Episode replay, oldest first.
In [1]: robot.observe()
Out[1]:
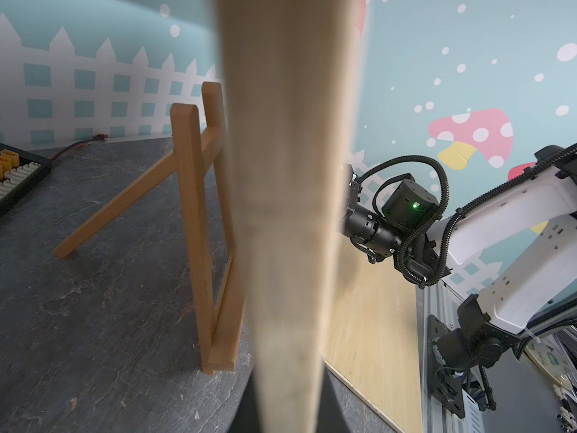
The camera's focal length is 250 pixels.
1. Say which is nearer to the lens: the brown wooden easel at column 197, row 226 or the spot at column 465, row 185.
brown wooden easel at column 197, row 226
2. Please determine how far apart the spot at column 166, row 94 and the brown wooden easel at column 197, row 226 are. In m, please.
0.470
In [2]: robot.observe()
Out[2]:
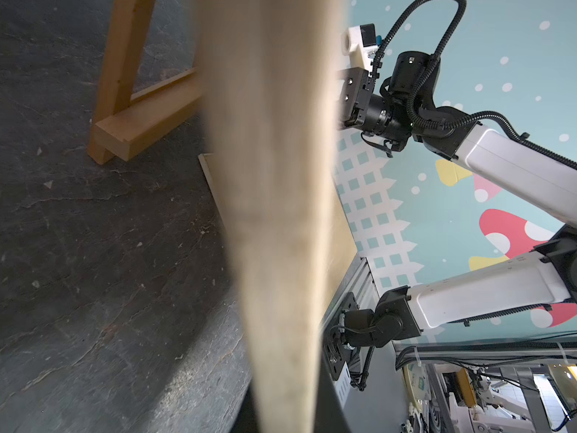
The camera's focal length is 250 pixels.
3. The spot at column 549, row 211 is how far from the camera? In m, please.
0.281
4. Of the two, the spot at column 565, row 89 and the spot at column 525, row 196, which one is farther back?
spot at column 565, row 89
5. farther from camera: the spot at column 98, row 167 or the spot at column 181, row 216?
spot at column 181, row 216
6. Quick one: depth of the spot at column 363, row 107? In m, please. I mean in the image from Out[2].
0.348
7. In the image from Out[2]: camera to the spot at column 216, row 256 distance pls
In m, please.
0.288
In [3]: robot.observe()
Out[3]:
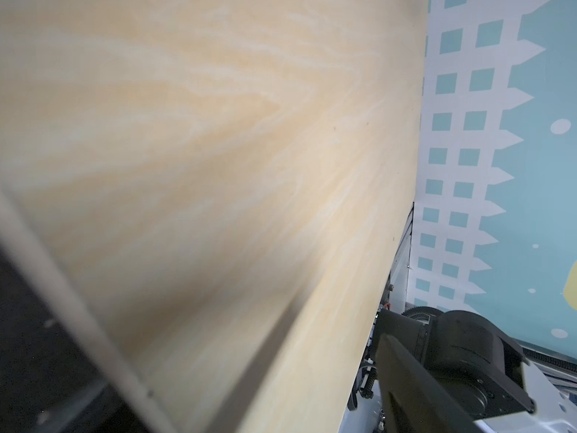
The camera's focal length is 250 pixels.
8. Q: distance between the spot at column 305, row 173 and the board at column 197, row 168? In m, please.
0.046
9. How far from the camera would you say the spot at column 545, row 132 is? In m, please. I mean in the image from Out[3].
0.374
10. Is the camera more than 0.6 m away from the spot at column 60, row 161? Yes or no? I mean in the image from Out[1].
no
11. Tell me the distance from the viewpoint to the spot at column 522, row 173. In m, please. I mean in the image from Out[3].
0.410
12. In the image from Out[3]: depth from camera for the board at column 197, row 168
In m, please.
0.057
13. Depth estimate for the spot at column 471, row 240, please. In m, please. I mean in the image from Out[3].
0.500
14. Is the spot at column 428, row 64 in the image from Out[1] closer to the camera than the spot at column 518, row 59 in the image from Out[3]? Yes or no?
no
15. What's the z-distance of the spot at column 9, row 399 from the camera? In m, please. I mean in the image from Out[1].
0.206
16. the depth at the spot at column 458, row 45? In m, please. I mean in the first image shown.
0.557
